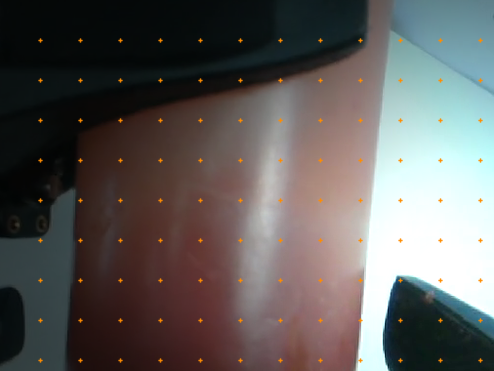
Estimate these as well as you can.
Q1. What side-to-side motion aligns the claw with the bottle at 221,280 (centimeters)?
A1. right by 0.5

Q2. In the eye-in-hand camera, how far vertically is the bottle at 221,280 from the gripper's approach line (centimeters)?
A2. up by 2.9

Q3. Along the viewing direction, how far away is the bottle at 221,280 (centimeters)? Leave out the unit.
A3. 8.8

